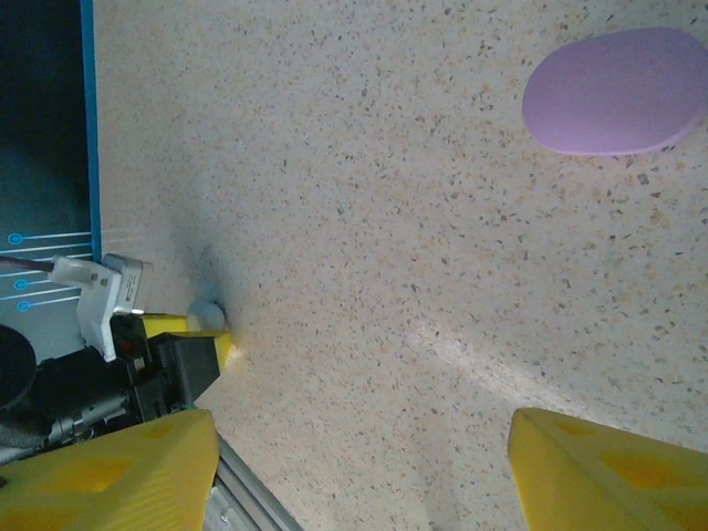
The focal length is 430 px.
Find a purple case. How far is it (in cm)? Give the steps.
Position in the image: (620, 91)
Edge pixels: (615, 32), (615, 155)
Size in pixels = 155 - 32 = 123 px
Real size ~ 4.1 cm
Depth = focal length * real size / size in pixels = 430 * 4.1 / 123 = 14.3 cm
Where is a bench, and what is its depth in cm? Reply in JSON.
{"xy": [365, 221], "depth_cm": 26.9}
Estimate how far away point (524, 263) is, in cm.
20.4
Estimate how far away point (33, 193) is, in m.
0.61
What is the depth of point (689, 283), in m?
0.16
